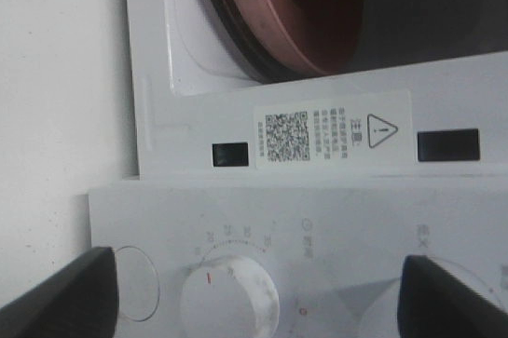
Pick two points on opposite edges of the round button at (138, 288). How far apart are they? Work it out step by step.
Real size ≈ 3.5 cm
Opposite edges: (135, 248), (141, 320)
Size in the image = sqrt((141 - 135)^2 + (320 - 248)^2) = 72 px
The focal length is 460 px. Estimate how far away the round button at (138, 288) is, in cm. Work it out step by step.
Depth = focal length * real size / size in the image = 460 * 3.5 / 72 = 22.4 cm
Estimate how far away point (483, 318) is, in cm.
9.1
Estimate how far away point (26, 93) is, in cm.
22.9
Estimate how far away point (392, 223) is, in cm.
15.6
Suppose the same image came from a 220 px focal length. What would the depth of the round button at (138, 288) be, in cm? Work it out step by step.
Depth = focal length * real size / size in the image = 220 * 3.5 / 72 = 10.7 cm
